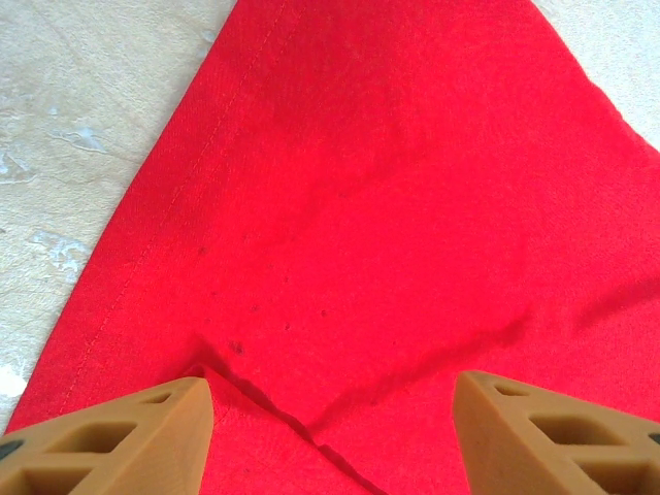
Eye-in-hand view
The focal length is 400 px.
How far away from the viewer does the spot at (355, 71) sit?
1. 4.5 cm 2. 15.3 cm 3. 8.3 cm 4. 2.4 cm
2
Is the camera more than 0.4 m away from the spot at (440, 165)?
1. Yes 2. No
2
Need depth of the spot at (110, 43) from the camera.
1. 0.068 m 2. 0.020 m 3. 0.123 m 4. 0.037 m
3
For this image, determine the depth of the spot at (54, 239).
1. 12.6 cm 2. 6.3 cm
1
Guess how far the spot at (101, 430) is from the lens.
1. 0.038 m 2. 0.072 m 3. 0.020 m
2
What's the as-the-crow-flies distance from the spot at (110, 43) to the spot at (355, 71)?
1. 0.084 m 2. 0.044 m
1
